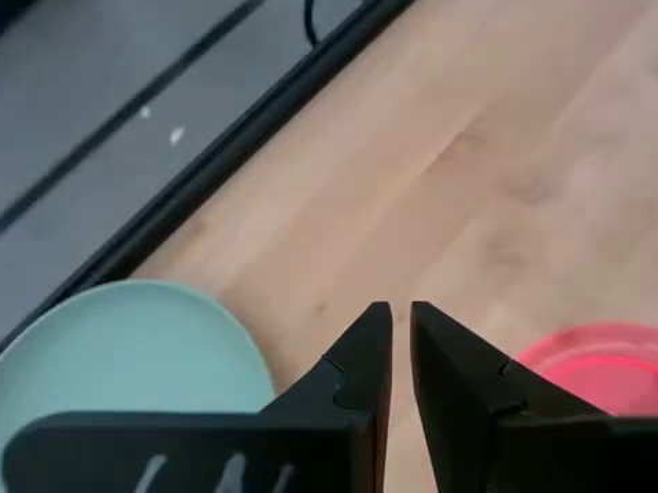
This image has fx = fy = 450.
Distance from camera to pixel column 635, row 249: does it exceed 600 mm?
no
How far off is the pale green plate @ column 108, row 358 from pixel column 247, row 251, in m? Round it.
0.11 m
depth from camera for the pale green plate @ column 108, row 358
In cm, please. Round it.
29 cm
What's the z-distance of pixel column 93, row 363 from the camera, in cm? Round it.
29 cm
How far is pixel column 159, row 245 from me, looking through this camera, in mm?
332 mm
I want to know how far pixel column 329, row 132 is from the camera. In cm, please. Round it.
34 cm
